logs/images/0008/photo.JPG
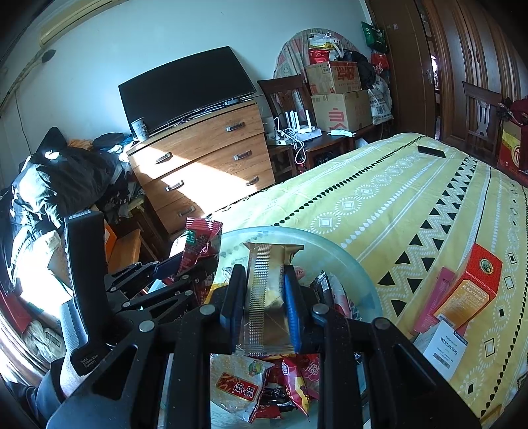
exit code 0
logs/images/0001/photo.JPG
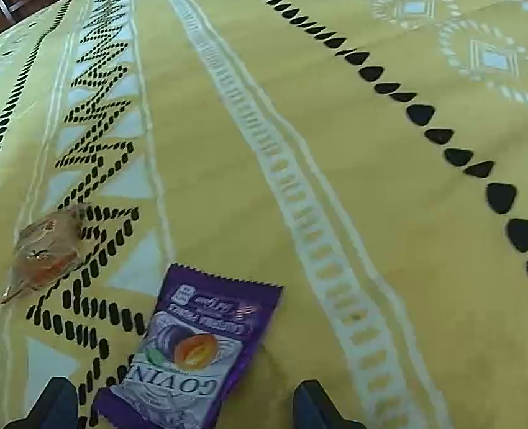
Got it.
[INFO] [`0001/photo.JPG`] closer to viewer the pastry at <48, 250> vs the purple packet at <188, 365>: The purple packet
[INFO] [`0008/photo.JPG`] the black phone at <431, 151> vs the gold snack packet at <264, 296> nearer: The gold snack packet
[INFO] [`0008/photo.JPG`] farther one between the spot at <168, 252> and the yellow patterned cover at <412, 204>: The spot at <168, 252>
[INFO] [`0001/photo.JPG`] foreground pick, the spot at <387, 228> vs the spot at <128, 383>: The spot at <128, 383>
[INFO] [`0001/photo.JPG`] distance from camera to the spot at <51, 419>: 6.9 cm
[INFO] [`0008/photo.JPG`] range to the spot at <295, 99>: 145.3 cm
